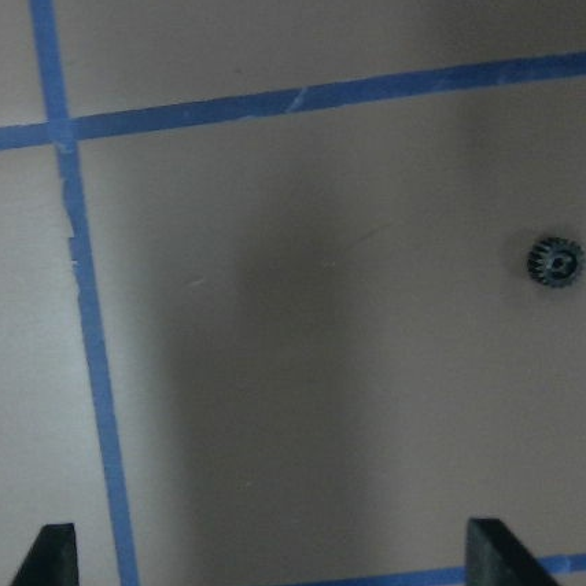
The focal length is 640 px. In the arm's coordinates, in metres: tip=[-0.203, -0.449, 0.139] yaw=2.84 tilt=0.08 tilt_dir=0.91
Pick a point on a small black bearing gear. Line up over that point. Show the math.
Small black bearing gear: at (557, 258)
Spot straight below the gripper: (254, 369)
Offset right in the image ≈ 0.137 m
Offset up in the image ≈ 0.051 m
Image right, in the arm's axes = (cos(yaw), sin(yaw)) = (cos(2.84), sin(2.84)) = (-0.955, 0.297)
Image up, in the arm's axes = (-sin(yaw), cos(yaw)) = (-0.297, -0.955)
Move = offset right × image right + offset up × image up = 0.137 × (-0.955, 0.297) + 0.051 × (-0.297, -0.955) = (-0.146, -0.008) m
Goal = tip + move = (-0.203, -0.449) + (-0.146, -0.008) = (-0.349, -0.457) m
Distance to move = √((-0.146)² + (-0.008)²) = 0.146 m
Lined up before the move (within 0.02 m)? 0.146 ≥ 0.02, so no
